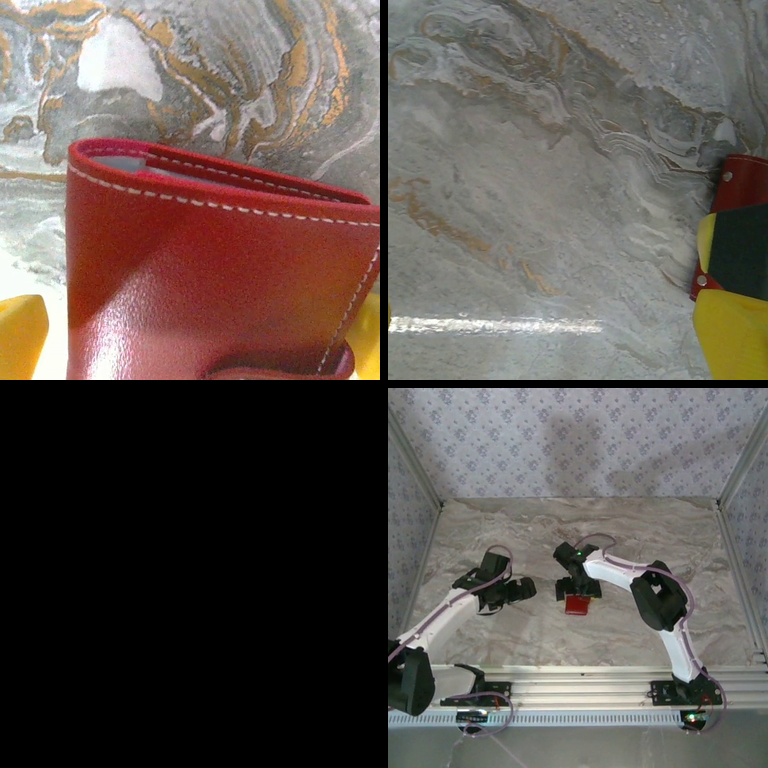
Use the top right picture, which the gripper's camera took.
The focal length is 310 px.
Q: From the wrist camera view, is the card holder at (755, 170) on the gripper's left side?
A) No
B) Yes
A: A) No
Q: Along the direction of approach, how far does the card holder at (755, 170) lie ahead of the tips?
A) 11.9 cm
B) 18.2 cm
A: A) 11.9 cm
